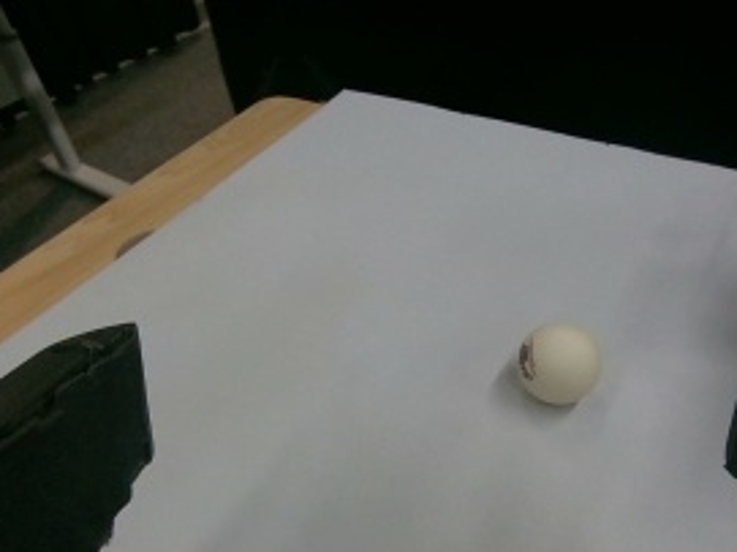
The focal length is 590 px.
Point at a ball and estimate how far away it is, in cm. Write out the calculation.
Position in the image: (558, 363)
Edge pixels: (558, 324), (558, 406)
Size in the image = 406 − 324 = 82 px
Physical size ≈ 3.9 cm
Distance = focal length × physical size / size in the image = 590 × 3.9 / 82 = 28.1 cm
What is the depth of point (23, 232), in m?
1.571
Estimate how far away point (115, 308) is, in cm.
37.1
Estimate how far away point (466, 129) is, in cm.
49.5
